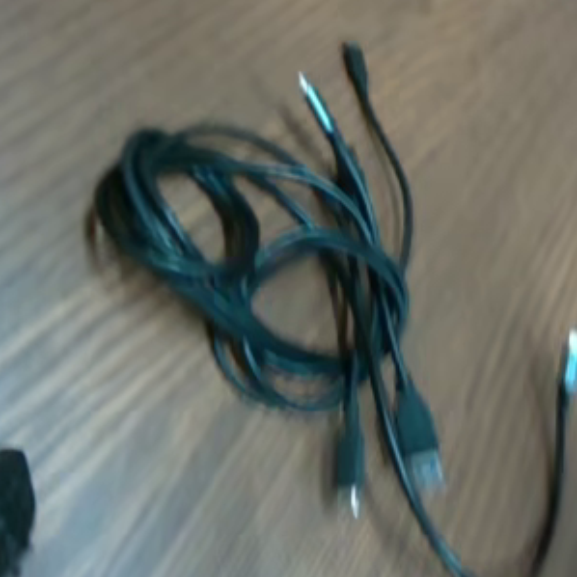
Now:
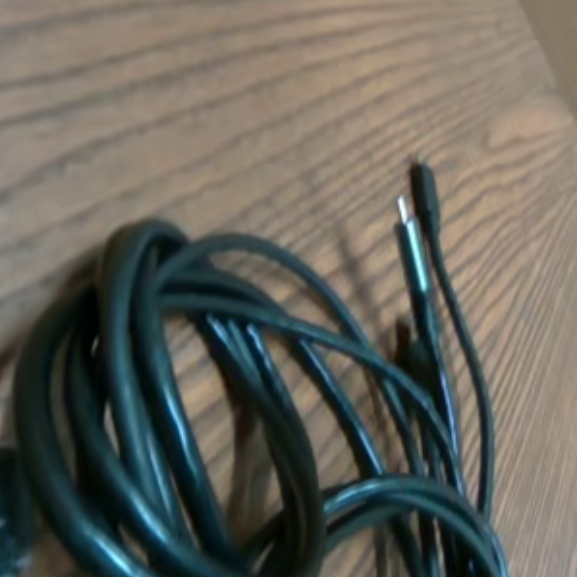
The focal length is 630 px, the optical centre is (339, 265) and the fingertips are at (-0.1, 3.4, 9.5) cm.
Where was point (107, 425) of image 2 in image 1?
[141, 217]
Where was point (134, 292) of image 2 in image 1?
[134, 163]
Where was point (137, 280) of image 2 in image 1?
[136, 158]
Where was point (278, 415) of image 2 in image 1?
[240, 212]
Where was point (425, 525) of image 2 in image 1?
[353, 264]
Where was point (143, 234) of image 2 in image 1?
[140, 139]
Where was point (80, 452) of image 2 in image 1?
[133, 228]
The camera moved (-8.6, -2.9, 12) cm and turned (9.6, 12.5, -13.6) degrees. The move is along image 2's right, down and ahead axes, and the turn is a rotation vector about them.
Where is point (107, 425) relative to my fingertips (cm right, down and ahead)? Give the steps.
Match in image 1: (141, 217)
Lens distortion: small
With the camera's turn undone = (141, 217) rotated by (-9.6, -12.5, 13.6) degrees = (-15, 256)
Shift in y = 256 - 425 = -169 px
Pixels from centre = 256 - 265 = -9 px
Depth = (focal length × move down - pixels from centre × move ahead) / shift = (630 × (-2.9) - (-9) × 12) / (-169) = (-1827 - (-108)) / (-169) = -1719 / (-169) = 10.2 cm
Right of the camera = (x - centre x) × depth / focal length = (107 - 339) × 10.2 / 630 = -3.8 cm
Down from the camera = (y - centre y) × depth / focal length = (425 - 265) × 10.2 / 630 = 2.6 cm
From the fingertips = (right, down, depth) - fingertips = (-3.8, 2.6, 10.2) - (-0.1, 3.4, 9.5) = (-3.7, -0.8, 0.7) cm
Would closing now pinch that exact spot? maybe
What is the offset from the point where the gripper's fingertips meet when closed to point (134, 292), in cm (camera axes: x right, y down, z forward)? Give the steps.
Match in image 1: (134, 163)
Lens distortion: small
With the camera's turn undone = (134, 163) rotated by (-9.6, -12.5, 13.6) degrees = (-4, 198)
Shift in x = -4 - 134 = -138 px
Pixels from centre = -4 - 339 = -343 px
Depth = (focal length × move right - pixels from centre × move ahead) / shift = (630 × (-8.6) - (-343) × 12) / (-138) = (-5418 - (-4116)) / (-138) = -1302 / (-138) = 9.4 cm
Right of the camera = (x - centre x) × depth / focal length = (134 - 339) × 9.4 / 630 = -3.1 cm
Down from the camera = (y - centre y) × depth / focal length = (292 - 265) × 9.4 / 630 = 0.4 cm
From the fingertips = (right, down, depth) - fingertips = (-3.1, 0.4, 9.4) - (-0.1, 3.4, 9.5) = (-3.0, -3.0, -0.1) cm
Would closing now pinch that exact spot? no
